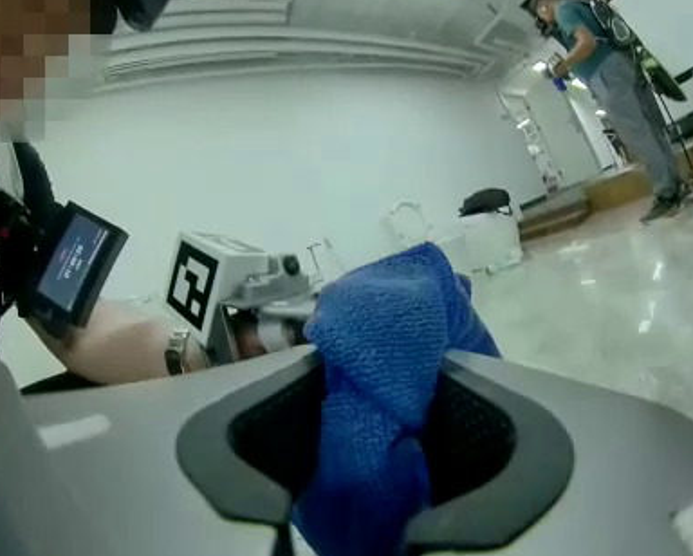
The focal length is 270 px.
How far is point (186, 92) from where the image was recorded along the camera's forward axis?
191.0 cm

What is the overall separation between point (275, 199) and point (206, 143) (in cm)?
76.0

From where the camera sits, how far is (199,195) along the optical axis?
1.968 m

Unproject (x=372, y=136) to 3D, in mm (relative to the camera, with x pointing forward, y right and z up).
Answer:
(2470, 245, 1415)

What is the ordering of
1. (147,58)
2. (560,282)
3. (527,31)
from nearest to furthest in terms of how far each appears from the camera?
(560,282), (147,58), (527,31)

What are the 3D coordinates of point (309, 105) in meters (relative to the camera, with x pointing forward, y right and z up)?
(2.277, -0.399, 1.631)

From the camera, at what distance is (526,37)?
91.95 inches

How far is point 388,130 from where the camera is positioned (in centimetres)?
254.0

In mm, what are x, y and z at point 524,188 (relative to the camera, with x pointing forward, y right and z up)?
(3218, 2524, 1174)

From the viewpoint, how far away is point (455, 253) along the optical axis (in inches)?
64.62

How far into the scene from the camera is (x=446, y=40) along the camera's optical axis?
252.0 cm

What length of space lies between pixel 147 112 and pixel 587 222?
4.056 meters

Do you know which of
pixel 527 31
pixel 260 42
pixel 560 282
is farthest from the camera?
pixel 527 31

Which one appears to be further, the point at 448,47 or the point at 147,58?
the point at 448,47

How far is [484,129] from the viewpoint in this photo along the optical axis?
3042 mm

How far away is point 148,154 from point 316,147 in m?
1.442

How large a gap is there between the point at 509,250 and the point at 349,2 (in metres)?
2.790

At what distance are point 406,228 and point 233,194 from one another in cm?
139.8

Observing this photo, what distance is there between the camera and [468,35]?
2.431 meters

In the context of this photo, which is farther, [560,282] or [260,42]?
[260,42]

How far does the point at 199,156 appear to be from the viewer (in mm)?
1966

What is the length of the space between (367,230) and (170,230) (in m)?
1.604

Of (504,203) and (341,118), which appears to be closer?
(504,203)
